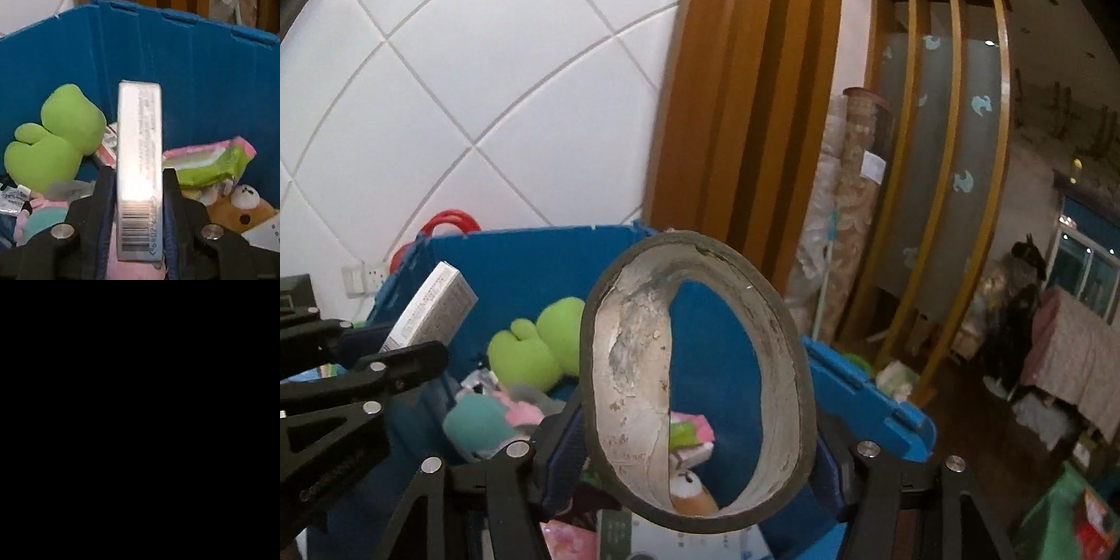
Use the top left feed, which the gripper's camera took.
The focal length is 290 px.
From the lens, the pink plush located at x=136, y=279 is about 25.0 cm away.
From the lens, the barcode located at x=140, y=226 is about 11.0 cm away.
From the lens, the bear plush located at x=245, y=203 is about 33.8 cm away.
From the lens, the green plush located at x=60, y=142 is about 44.9 cm away.
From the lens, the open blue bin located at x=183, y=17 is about 36.3 cm away.
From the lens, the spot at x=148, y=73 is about 46.4 cm away.
